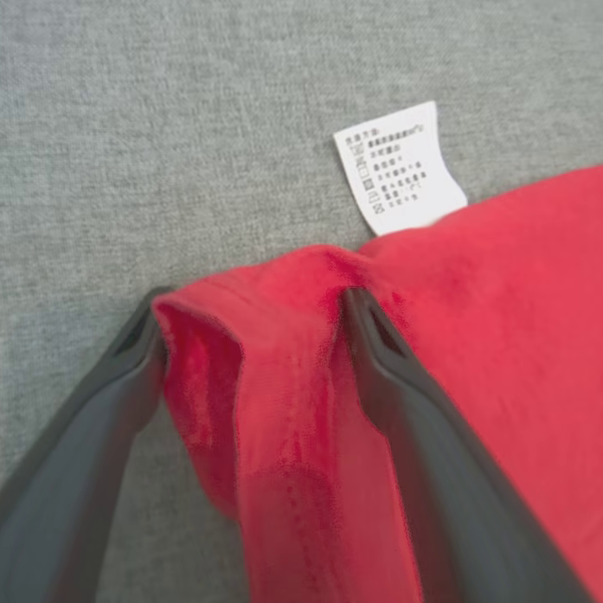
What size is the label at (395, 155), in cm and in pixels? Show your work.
Physical size ≈ 3.0 cm
Opposite edges: (382, 116), (419, 226)
Size in the image = √((419 - 382)² + (226 - 116)²) = 116 px
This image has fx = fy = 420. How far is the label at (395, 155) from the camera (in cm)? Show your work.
Depth = focal length × physical size / size in the image = 420 × 3.0 / 116 = 10.9 cm
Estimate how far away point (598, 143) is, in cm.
12.2
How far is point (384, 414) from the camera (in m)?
0.08
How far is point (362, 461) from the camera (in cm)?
9.5
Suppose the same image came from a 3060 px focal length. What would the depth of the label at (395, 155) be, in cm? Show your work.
Depth = focal length × physical size / size in the image = 3060 × 3.0 / 116 = 79.1 cm
